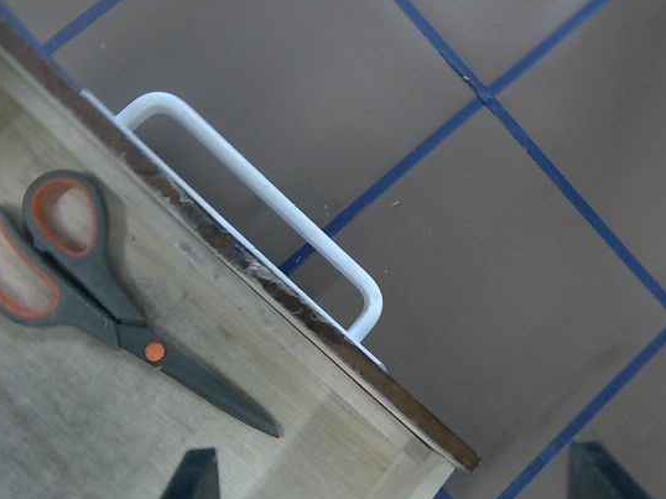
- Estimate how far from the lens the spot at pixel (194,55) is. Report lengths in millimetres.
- About 439 mm.
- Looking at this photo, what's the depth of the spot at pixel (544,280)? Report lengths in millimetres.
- About 450 mm.
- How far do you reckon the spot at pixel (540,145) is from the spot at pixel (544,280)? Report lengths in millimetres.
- About 108 mm.
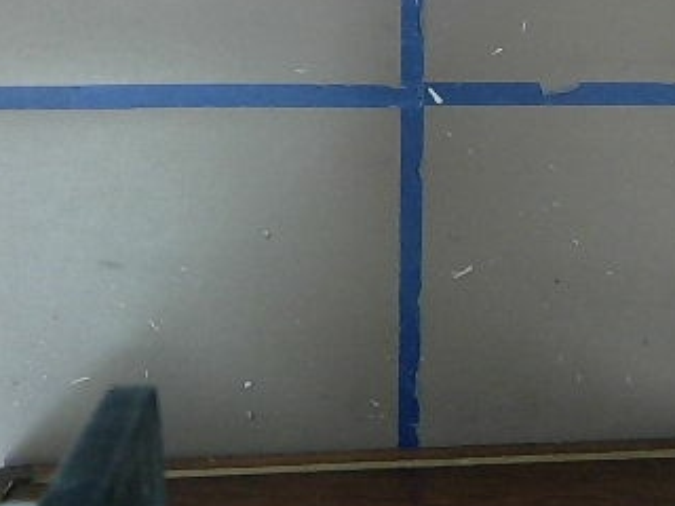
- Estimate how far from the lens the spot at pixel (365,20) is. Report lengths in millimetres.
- About 402 mm.
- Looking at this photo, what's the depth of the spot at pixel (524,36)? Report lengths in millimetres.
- About 402 mm.
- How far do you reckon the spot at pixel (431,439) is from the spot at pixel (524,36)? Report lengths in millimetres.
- About 183 mm.
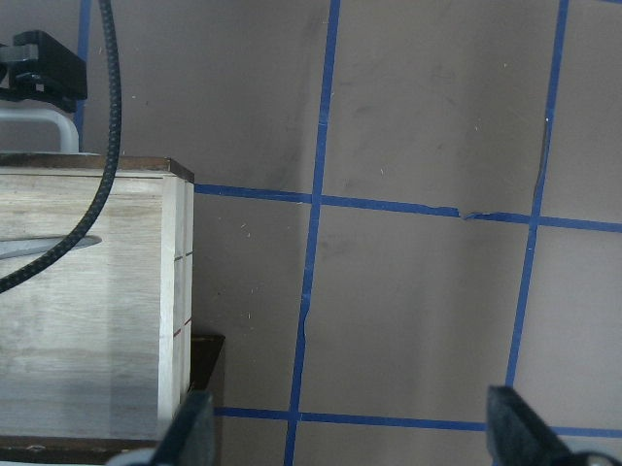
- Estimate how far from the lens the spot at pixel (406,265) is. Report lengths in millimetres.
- About 485 mm.
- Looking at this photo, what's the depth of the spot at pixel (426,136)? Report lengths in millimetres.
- About 472 mm.
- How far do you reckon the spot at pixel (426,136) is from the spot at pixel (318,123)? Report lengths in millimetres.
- About 114 mm.
